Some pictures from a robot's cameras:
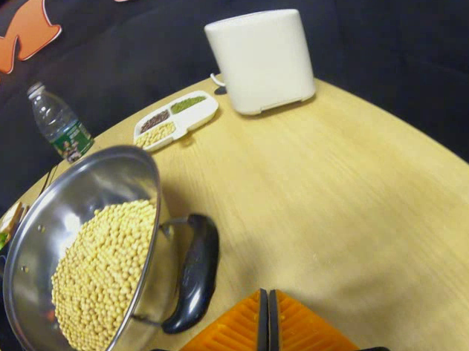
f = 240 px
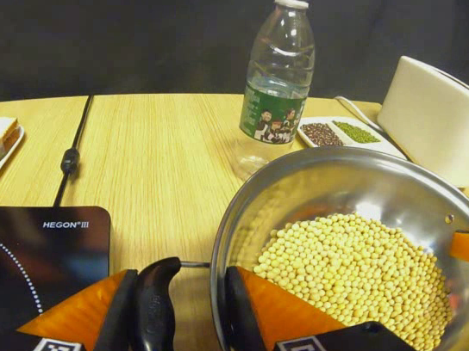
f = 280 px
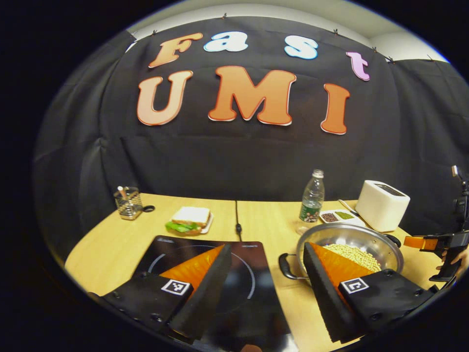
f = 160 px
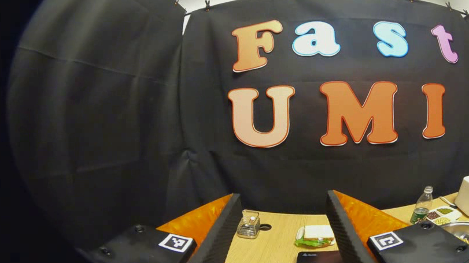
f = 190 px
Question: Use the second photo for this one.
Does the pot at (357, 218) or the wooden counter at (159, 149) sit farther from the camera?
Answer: wooden counter

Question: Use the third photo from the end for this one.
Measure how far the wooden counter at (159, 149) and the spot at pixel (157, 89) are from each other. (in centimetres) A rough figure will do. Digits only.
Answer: 23

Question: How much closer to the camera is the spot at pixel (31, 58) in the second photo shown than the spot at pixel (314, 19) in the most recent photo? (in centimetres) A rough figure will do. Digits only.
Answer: 34

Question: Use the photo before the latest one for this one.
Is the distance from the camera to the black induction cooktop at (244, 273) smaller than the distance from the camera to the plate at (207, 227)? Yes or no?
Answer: yes

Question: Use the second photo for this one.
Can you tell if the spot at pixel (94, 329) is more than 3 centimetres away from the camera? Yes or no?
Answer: yes

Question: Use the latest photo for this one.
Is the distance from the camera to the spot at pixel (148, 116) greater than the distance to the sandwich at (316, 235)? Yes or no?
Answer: yes

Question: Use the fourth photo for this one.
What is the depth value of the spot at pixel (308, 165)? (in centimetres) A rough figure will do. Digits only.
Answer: 75

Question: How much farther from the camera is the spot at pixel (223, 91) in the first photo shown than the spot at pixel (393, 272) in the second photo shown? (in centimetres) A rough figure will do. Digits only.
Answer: 23

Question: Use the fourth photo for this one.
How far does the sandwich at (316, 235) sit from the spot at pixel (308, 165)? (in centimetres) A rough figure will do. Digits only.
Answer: 36

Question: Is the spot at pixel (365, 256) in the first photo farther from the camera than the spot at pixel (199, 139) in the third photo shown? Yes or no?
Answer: no

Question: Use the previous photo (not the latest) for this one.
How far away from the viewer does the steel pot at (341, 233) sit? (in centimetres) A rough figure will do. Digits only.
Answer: 30

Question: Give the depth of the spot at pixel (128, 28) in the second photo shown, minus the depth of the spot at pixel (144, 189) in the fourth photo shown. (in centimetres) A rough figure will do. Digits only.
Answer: -29

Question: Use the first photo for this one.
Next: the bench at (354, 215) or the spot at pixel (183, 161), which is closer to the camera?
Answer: bench at (354, 215)

